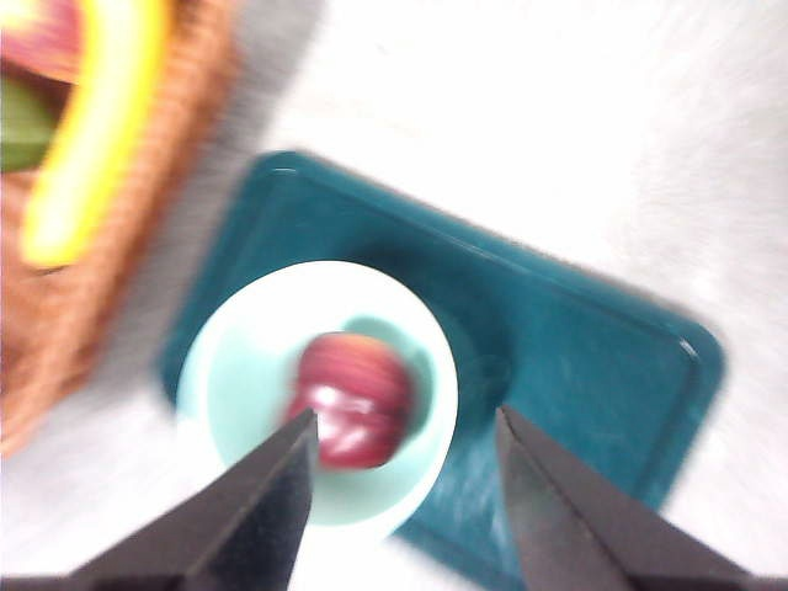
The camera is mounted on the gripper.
- Which way should the gripper drift, left or right, to bump into the brown wicker basket seen at <58, 310>?
- Left.
- Would turning the camera to the left make the dark tray seen at <613, 372> drift toward the edge of the frame?
- Yes.
